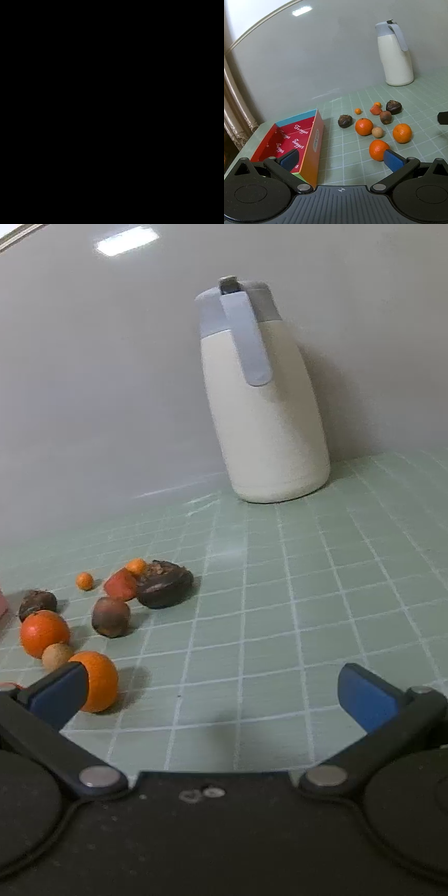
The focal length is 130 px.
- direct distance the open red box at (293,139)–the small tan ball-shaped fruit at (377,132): 25.2 centimetres
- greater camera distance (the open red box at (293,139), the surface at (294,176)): The open red box at (293,139)
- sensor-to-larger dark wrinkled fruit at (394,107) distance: 31.0 centimetres
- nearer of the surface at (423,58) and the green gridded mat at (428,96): The green gridded mat at (428,96)
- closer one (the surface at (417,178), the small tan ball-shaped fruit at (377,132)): The surface at (417,178)
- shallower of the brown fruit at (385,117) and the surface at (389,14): The brown fruit at (385,117)
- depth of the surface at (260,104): 67.8 centimetres
